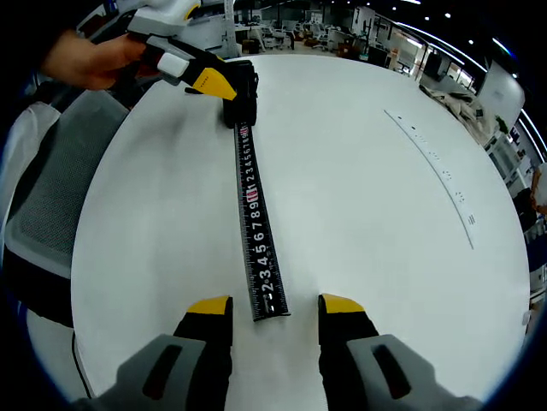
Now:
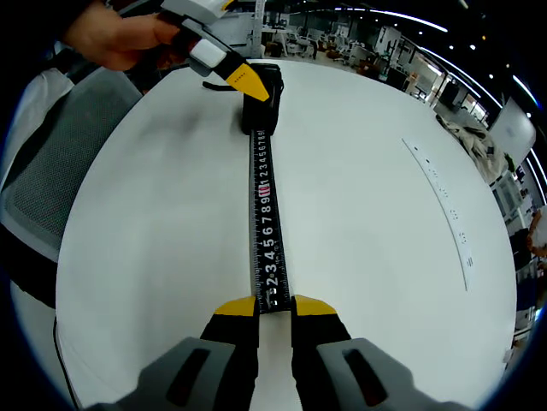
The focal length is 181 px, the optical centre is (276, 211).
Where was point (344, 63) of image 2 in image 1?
[322, 49]
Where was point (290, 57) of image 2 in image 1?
[268, 52]
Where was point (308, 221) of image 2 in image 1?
[296, 202]
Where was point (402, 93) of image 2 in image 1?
[384, 70]
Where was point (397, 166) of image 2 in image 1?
[382, 139]
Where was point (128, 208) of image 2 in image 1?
[128, 217]
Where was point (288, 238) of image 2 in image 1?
[279, 220]
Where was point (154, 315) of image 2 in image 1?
[161, 312]
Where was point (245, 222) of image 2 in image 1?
[236, 211]
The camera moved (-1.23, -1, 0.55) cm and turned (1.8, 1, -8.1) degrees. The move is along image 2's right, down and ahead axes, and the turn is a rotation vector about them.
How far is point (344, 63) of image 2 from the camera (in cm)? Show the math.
Match in image 1: (322, 49)
Lens distortion: too large to triangulate
Depth by eye ≈ 328.6 cm
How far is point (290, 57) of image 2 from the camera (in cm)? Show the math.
Match in image 1: (268, 52)
Lens distortion: too large to triangulate
Depth by eye ≈ 293.0 cm
